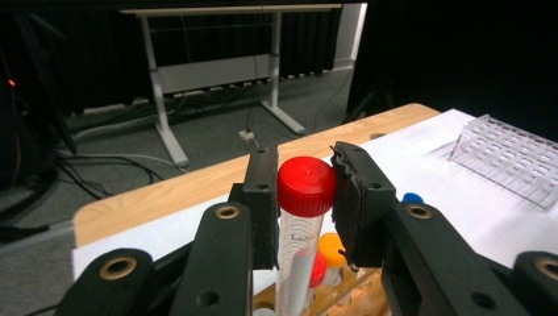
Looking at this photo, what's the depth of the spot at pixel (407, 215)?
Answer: 0.2 ft
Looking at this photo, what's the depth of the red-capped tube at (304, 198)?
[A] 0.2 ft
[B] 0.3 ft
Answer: B
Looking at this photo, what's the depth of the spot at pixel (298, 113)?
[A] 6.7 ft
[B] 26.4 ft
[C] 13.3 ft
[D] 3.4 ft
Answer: A
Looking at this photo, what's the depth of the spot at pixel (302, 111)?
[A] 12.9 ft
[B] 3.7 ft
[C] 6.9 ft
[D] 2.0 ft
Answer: C
